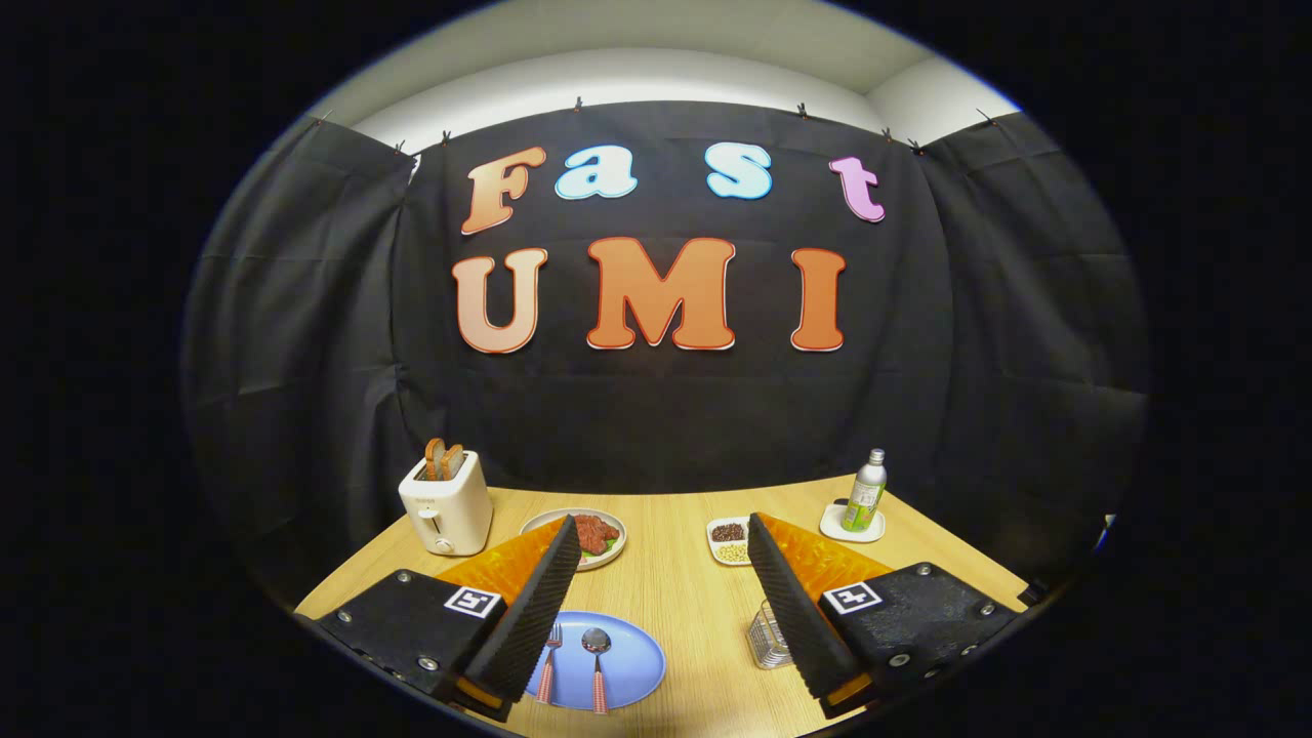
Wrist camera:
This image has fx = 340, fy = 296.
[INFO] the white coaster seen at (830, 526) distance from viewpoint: 52.4cm
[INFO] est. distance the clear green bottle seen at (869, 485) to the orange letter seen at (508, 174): 120.9cm
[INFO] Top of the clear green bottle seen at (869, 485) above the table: 15.3cm
